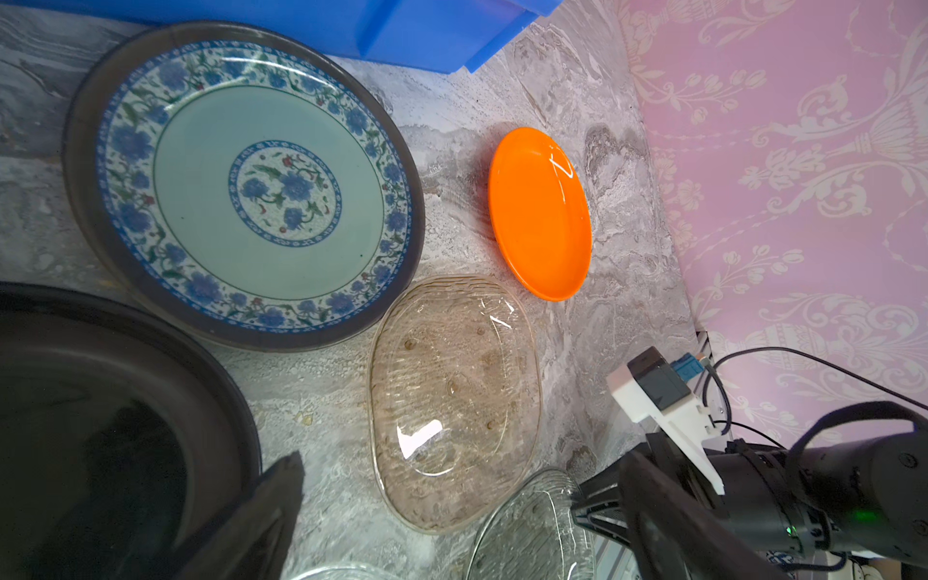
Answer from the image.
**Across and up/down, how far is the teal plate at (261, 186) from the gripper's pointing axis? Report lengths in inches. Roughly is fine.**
The gripper should go 4 in to the left and 2 in up.

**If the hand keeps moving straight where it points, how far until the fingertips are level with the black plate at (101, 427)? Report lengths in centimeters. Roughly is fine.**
2 cm or so.

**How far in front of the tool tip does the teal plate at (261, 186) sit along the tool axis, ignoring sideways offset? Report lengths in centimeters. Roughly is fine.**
Roughly 11 cm.

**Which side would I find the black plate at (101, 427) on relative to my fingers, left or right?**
My answer: left.

